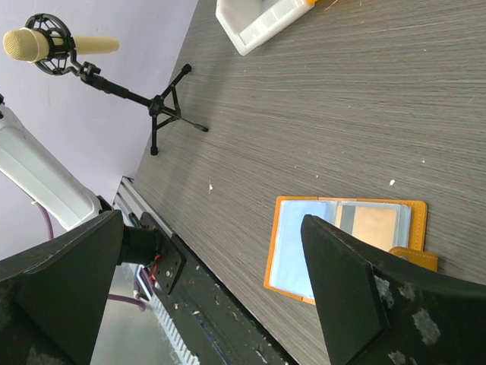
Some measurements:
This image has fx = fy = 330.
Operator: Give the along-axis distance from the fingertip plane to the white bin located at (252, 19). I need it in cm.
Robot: 40.0
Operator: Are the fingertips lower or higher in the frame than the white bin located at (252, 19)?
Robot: lower
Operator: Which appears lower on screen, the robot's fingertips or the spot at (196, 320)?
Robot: the spot at (196, 320)
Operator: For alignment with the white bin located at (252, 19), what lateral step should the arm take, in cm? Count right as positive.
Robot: +5.5
